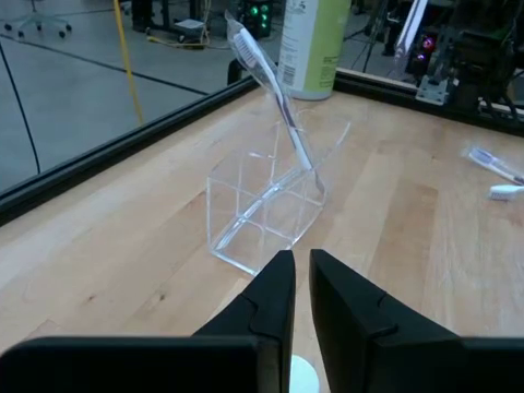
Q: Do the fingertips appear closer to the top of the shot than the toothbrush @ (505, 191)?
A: no
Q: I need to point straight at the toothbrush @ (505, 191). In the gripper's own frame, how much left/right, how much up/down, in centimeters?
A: right 28.6 centimetres and down 8.4 centimetres
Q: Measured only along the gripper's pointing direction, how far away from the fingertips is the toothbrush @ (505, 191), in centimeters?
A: 31.8 centimetres
